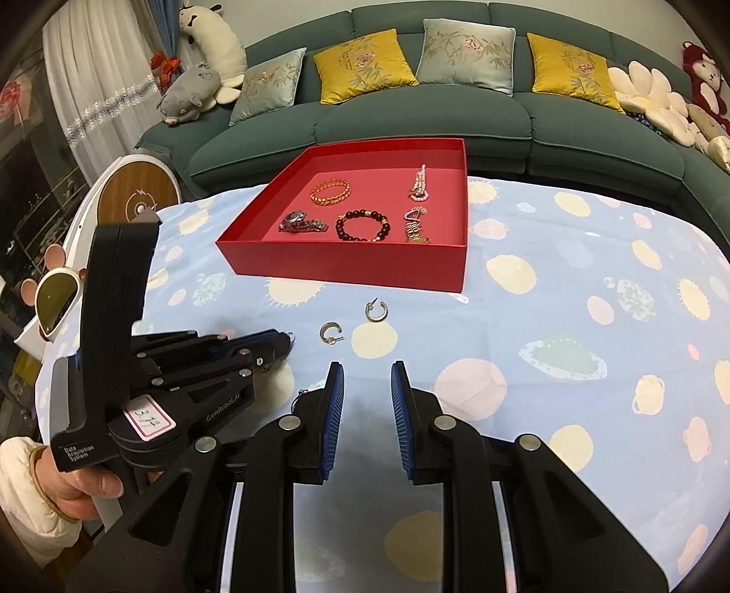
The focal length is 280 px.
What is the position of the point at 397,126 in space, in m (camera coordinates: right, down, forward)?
(0.099, -0.517, 0.742)

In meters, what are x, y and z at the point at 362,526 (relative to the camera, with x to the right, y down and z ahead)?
(-0.002, 0.133, 0.122)

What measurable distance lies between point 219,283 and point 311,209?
0.152 metres

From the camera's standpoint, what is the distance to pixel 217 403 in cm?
10.9

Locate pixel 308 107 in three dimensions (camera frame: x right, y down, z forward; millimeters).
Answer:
(-236, -787, 965)

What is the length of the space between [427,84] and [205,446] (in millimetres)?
1288

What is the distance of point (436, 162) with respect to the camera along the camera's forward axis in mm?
361

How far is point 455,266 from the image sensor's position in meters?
0.199

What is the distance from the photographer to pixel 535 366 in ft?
0.541

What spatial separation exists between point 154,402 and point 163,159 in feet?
4.625

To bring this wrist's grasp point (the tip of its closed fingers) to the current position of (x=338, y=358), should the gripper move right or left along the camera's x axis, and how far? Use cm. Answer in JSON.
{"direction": "left", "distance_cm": 2.1}

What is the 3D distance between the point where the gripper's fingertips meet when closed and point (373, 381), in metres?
0.061

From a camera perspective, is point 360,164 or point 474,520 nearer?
point 474,520

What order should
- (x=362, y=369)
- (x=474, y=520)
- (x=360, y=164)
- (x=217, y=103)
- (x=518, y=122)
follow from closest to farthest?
(x=474, y=520)
(x=362, y=369)
(x=360, y=164)
(x=518, y=122)
(x=217, y=103)

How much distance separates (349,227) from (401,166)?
0.503ft

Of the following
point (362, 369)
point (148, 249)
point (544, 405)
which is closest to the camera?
point (148, 249)

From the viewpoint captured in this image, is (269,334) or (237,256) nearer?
(269,334)

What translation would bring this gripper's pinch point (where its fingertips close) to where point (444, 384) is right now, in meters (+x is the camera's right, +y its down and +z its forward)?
(0.051, 0.022, 0.044)

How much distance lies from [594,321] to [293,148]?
98.6 centimetres

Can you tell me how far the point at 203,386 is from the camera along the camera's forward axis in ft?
0.382

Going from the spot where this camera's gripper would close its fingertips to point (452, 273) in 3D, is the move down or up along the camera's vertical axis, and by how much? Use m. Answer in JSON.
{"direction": "up", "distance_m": 0.054}

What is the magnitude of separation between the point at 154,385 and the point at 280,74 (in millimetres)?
1473

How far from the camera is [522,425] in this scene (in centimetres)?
14.2

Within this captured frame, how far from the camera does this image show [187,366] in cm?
15.6

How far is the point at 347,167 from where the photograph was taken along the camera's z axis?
408 millimetres

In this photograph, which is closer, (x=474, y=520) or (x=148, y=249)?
(x=474, y=520)

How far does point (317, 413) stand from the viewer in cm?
8.7
